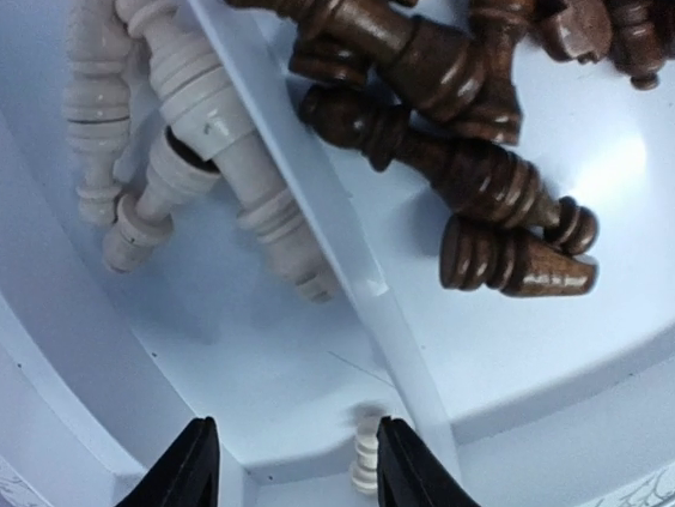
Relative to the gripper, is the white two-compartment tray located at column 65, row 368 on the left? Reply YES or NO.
YES.
